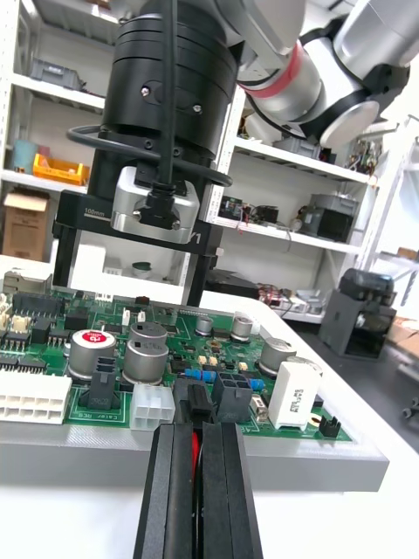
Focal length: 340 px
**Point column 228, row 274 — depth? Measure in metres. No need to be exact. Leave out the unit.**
2.9

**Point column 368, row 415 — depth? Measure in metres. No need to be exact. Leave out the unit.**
0.5

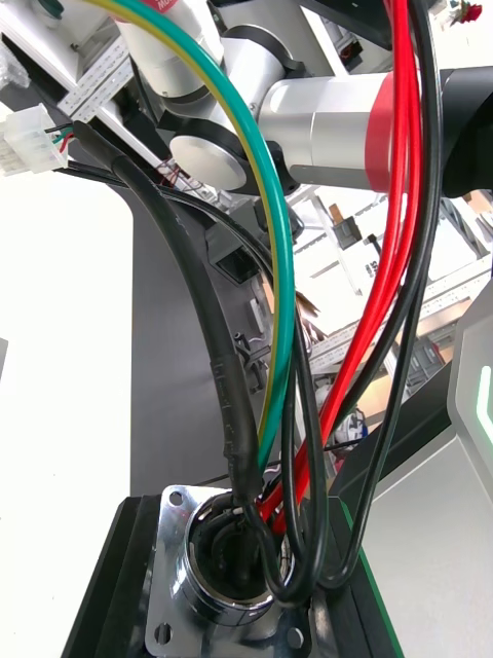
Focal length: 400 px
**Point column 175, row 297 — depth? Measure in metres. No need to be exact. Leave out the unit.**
2.2

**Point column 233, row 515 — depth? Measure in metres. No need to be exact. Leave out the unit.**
0.1

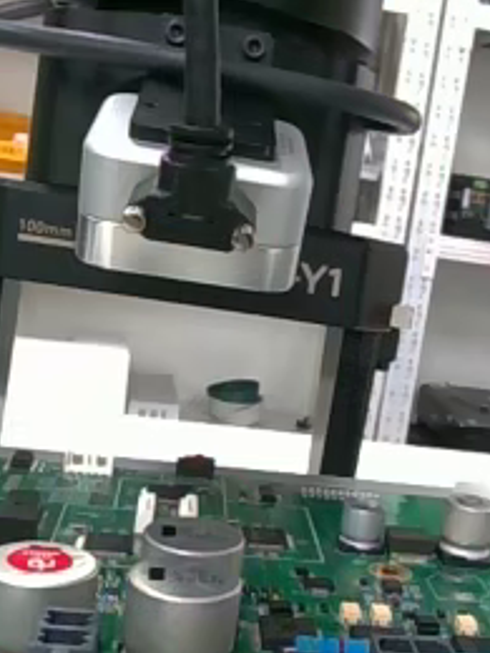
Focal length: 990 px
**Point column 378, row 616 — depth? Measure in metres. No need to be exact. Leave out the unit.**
0.2

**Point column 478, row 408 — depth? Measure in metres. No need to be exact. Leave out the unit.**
2.8

